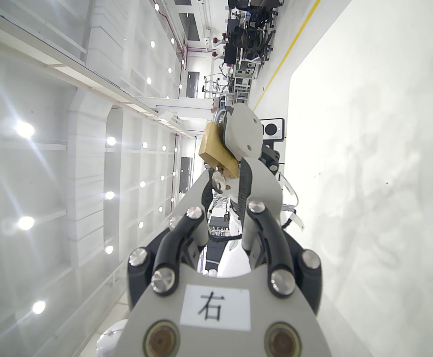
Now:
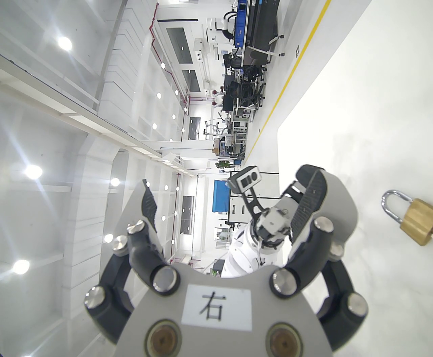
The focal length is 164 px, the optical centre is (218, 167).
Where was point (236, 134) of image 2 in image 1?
[238, 92]
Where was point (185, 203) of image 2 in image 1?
[183, 164]
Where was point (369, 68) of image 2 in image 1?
out of view
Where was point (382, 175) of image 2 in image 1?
out of view
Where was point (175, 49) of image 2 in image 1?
out of view
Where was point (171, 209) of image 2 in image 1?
[169, 170]
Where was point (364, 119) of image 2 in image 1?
out of view
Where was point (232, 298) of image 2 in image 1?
on the gripper
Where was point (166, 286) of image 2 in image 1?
on the gripper
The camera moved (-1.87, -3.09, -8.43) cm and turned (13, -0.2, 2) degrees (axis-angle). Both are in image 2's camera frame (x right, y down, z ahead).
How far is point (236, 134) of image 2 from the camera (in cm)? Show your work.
Match in image 1: (238, 92)
Lens distortion: small
With the camera's turn undone = (238, 92) rotated by (-13, 0.2, -2) degrees = (235, 133)
Shift in x = 235 - 236 = -1 px, too small to triangulate
Depth by eye ~ 667.6 cm
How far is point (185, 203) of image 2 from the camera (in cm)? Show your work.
Match in image 1: (183, 164)
Lens distortion: small
With the camera's turn undone = (183, 164) rotated by (-13, 0.2, -2) degrees = (183, 203)
Shift in x = 183 - 185 = -2 px, too small to triangulate
Depth by eye ~ 804.9 cm
